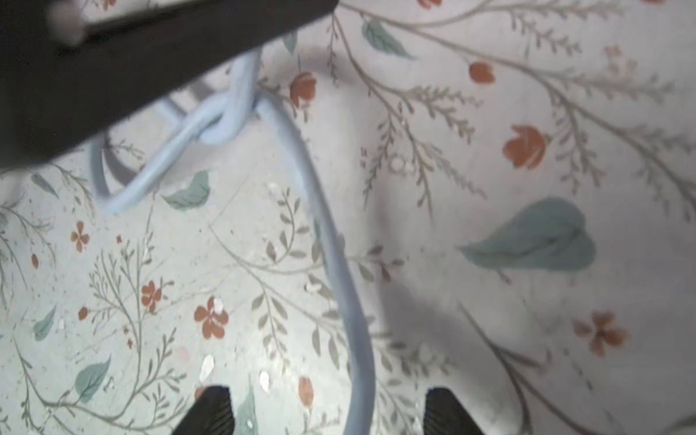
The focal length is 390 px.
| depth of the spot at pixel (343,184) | 0.137 metres |
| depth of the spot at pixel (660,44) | 0.102 metres |
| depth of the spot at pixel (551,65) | 0.111 metres |
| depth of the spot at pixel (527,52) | 0.114 metres |
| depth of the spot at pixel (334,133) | 0.138 metres |
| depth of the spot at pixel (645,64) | 0.103 metres |
